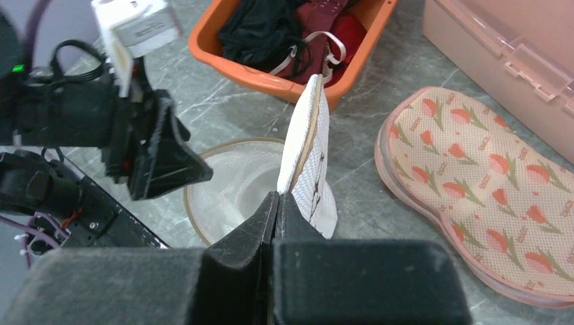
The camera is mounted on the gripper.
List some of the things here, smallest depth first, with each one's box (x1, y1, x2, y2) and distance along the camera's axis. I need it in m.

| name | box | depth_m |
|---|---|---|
| pink plastic storage box | [423, 0, 574, 163] | 0.346 |
| tulip print cushion | [376, 87, 574, 302] | 0.374 |
| orange plastic basket | [188, 0, 398, 110] | 0.482 |

